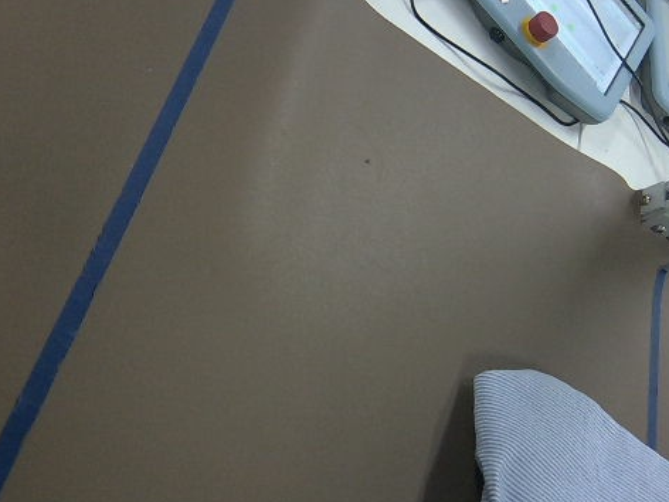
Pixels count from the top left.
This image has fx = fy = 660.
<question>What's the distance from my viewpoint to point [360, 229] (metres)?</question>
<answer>0.398 m</answer>
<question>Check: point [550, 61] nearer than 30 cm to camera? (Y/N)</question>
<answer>N</answer>
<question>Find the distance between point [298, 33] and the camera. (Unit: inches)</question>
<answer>16.4 in</answer>
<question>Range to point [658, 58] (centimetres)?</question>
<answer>80.0 cm</answer>
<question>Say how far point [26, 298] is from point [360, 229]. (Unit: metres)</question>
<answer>0.189 m</answer>
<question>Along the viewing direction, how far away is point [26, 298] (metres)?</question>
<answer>0.291 m</answer>
